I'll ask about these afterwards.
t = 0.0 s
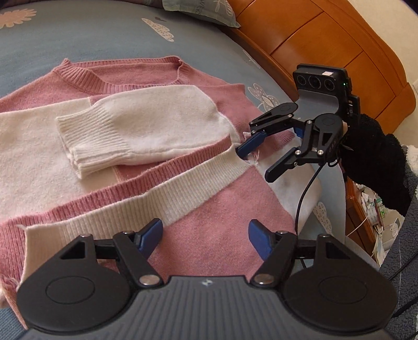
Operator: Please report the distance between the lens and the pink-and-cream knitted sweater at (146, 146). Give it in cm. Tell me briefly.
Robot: About 17.5 cm.
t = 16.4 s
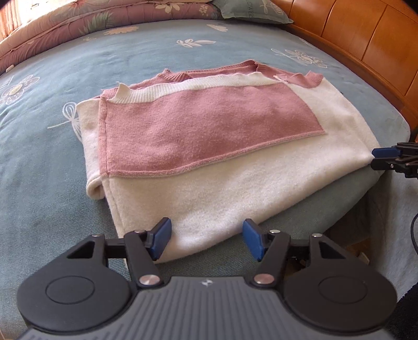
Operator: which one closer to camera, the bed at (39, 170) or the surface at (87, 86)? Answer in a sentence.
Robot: The bed at (39, 170) is in front.
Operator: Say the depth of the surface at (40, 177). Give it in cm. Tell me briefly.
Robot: 16.9 cm from the camera.
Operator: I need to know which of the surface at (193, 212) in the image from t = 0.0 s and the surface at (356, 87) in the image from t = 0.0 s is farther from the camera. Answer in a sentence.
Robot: The surface at (356, 87) in the image from t = 0.0 s lies farther out.
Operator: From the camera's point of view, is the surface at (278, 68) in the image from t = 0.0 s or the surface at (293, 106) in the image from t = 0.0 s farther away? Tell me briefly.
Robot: the surface at (278, 68) in the image from t = 0.0 s
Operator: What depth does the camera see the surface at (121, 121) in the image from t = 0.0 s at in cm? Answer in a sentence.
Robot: It's 17.0 cm away.
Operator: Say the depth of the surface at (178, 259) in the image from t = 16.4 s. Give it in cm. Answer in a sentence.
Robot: I'd say 14.8 cm.
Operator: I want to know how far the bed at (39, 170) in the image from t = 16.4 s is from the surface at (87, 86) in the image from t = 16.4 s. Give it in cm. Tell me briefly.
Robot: Best guess: 19.3 cm.
